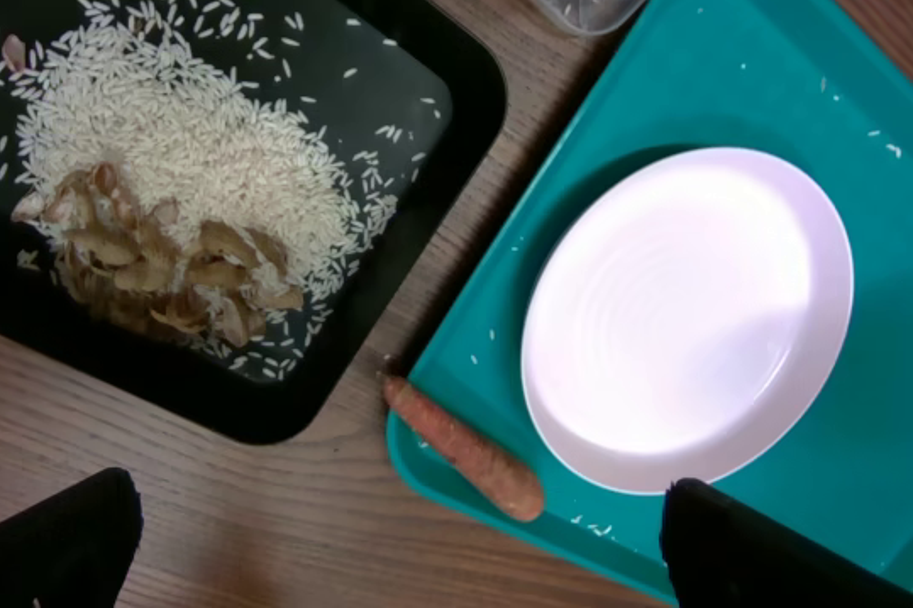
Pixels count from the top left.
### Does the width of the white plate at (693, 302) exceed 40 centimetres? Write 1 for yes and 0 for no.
0

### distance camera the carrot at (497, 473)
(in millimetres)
273

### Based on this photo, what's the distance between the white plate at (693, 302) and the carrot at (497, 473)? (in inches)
5

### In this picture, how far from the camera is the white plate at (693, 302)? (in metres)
0.29

